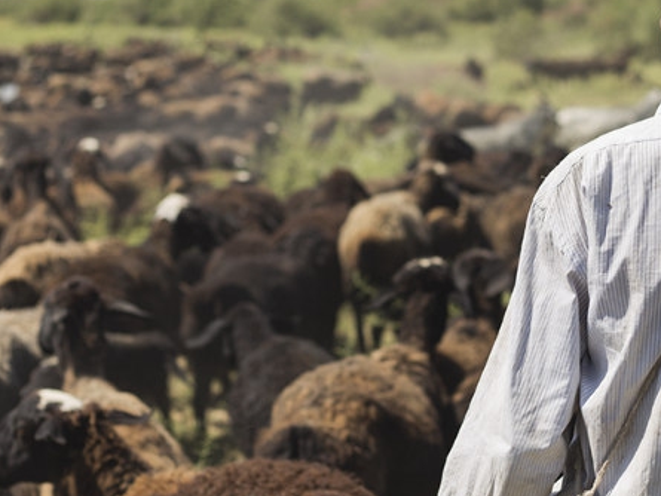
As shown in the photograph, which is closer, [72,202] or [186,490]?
[186,490]

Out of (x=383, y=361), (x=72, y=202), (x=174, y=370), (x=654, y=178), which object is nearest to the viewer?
(x=654, y=178)

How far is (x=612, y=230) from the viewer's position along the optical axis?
7.19ft

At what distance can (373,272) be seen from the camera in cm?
1152

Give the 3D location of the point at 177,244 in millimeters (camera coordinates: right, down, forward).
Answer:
(-1596, -36, 11976)

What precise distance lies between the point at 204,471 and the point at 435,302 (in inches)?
156

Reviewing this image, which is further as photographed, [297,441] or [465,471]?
[297,441]

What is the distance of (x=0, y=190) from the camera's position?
52.3 ft

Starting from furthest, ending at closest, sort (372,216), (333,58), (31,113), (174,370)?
(333,58) > (31,113) > (372,216) > (174,370)

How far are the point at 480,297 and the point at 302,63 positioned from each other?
3474 centimetres

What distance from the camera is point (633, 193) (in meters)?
2.18

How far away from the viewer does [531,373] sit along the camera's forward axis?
2.20 metres

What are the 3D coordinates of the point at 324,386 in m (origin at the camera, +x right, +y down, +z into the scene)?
(-0.04, 0.85, 6.99)

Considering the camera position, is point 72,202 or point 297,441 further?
point 72,202

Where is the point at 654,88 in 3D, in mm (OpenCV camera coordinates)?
(7836, -3856, 27868)

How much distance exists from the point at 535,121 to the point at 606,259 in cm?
2003

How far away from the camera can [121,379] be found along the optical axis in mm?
8662

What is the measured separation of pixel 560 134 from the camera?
69.7 feet

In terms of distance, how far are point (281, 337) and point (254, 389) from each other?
2.78 feet

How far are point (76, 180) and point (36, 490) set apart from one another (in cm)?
1100

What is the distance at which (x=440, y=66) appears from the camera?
40639 mm

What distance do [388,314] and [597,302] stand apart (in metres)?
8.51

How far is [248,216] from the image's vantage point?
44.0 ft
